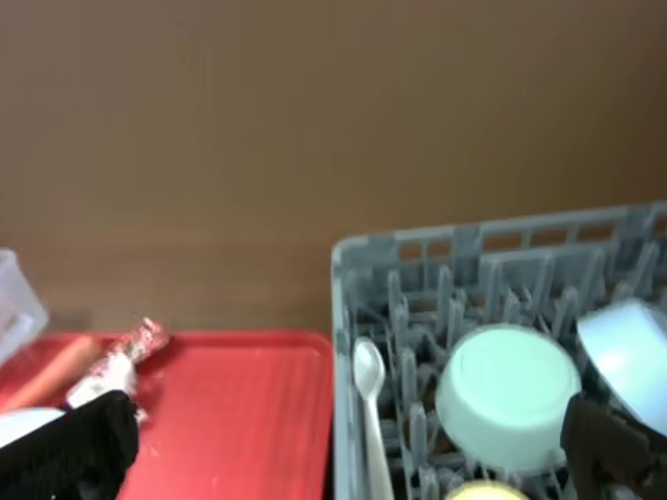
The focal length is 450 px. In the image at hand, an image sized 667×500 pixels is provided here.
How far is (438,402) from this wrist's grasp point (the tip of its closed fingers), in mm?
311

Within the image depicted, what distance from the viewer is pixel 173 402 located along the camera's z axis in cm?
48.1

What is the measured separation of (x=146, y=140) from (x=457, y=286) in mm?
492

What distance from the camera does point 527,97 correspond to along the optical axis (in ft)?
1.859

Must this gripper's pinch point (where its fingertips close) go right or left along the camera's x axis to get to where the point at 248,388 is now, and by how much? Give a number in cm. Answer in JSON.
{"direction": "left", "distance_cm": 9.4}

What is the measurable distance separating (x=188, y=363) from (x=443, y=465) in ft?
0.992

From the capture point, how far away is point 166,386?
19.62 inches

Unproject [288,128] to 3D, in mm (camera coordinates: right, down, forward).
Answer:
(-63, -170, 633)

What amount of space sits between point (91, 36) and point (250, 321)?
1.400 ft

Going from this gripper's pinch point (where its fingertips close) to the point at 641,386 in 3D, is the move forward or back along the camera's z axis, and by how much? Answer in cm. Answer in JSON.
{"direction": "forward", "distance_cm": 21.3}

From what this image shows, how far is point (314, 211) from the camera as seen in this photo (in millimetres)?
710

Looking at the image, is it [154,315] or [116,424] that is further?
[154,315]

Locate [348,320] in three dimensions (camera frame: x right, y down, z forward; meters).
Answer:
(0.014, 0.066, 0.428)

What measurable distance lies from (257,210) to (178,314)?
21.1cm

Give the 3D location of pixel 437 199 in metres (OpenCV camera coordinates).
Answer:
(0.155, -0.076, 0.669)

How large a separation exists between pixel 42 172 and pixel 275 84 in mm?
424

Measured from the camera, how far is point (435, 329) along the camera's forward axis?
0.490m

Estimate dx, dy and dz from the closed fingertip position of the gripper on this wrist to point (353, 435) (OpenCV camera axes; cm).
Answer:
(1.2, 10.6, 24.6)

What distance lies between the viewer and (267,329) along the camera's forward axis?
55.0 centimetres

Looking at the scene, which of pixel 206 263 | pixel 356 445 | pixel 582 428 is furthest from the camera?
pixel 206 263

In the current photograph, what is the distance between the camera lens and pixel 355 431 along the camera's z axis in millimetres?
352

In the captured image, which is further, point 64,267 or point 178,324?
point 64,267

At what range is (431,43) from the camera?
544mm

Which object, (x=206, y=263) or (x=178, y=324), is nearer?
(x=178, y=324)

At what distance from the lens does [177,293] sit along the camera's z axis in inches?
24.83

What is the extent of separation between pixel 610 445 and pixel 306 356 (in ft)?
1.460

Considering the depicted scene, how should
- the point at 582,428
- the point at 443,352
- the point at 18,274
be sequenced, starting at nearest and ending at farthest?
the point at 582,428 < the point at 443,352 < the point at 18,274
